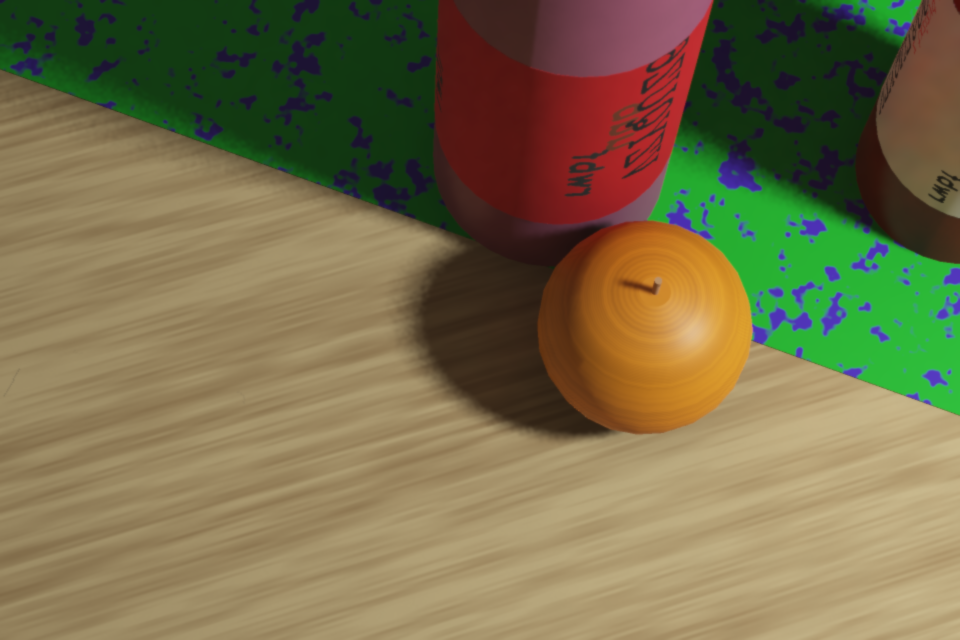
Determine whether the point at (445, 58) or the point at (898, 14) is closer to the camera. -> The point at (445, 58).
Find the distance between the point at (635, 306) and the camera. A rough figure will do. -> 75 cm.
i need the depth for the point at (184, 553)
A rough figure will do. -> 78 cm.
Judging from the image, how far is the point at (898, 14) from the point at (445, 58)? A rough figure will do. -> 22 cm.
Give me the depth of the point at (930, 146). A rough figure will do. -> 77 cm.
